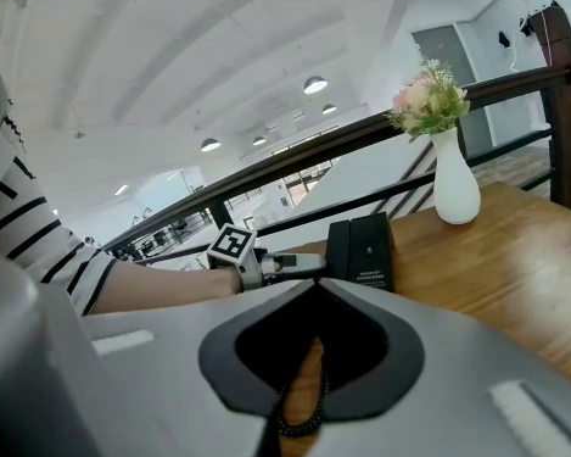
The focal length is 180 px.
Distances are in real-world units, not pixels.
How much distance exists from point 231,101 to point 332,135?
5.466m

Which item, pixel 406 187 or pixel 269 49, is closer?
pixel 406 187

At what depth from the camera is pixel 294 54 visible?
3.100 m

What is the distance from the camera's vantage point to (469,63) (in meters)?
1.319

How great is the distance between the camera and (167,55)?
2251 millimetres

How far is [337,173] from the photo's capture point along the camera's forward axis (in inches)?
77.61

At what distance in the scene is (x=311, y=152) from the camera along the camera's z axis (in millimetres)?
508

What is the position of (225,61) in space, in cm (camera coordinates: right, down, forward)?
(-143.6, -340.6, 292.0)

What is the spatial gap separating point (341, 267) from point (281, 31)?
437.1cm

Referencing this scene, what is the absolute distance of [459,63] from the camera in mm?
1405

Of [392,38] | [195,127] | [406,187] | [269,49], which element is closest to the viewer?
[406,187]

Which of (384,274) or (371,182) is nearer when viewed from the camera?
(384,274)

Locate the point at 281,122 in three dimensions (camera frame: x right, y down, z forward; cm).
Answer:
(-20.6, -334.5, 529.2)

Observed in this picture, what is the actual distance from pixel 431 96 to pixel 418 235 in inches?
11.27

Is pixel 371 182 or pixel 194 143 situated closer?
pixel 371 182

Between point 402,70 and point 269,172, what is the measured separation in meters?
3.164

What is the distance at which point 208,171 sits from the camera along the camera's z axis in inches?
224.37

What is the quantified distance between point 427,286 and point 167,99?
544.9 centimetres

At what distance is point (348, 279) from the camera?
28.0 cm

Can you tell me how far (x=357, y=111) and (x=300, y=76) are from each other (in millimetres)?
2002

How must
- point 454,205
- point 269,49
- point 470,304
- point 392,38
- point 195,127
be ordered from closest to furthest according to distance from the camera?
point 470,304 < point 454,205 < point 392,38 < point 269,49 < point 195,127

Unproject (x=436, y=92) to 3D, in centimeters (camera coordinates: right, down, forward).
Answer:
(23.2, -20.6, 17.7)

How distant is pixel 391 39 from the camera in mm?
1461
